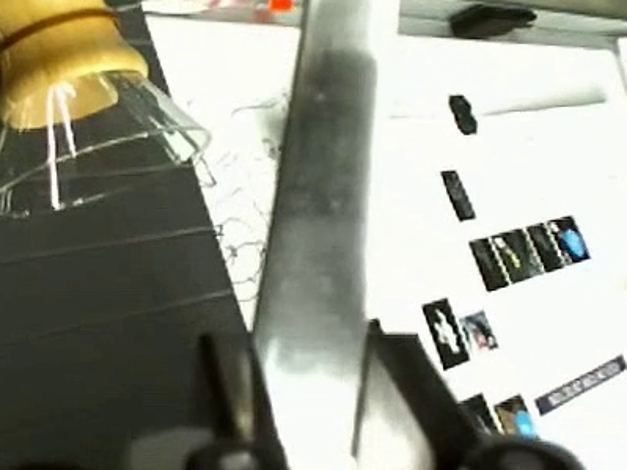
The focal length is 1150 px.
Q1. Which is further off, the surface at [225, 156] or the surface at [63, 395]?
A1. The surface at [225, 156]

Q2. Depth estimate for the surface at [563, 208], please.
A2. 174.9 cm

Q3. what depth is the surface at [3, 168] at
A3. 68.2 cm

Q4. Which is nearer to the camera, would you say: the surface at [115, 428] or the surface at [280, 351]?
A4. The surface at [280, 351]

